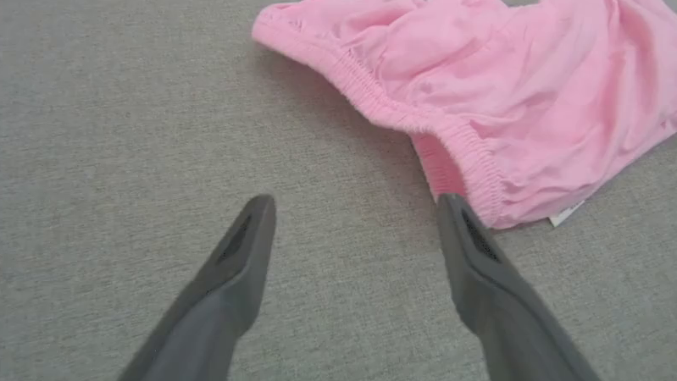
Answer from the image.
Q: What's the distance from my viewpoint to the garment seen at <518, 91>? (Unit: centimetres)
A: 20.2 centimetres
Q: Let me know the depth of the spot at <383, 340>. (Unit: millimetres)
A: 176 millimetres
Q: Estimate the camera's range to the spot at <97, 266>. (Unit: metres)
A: 0.176 metres
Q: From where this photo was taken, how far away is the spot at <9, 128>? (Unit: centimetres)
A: 21.0 centimetres
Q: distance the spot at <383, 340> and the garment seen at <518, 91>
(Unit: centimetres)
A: 13.5 centimetres
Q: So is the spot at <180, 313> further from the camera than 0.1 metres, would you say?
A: No
